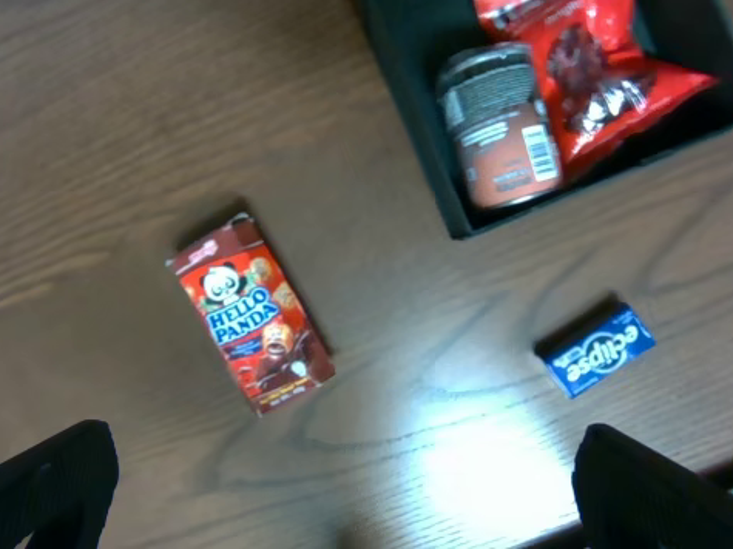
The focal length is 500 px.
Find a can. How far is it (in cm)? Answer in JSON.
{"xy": [493, 104], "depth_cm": 33.0}
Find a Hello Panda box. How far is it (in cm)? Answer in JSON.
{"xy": [229, 270], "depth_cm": 38.3}
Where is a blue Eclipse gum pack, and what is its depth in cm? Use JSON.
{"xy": [602, 347], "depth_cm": 37.7}
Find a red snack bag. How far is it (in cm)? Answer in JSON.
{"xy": [611, 91], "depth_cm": 34.1}
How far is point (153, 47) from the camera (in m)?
0.427
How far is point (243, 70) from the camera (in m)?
0.419
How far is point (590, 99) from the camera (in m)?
0.346
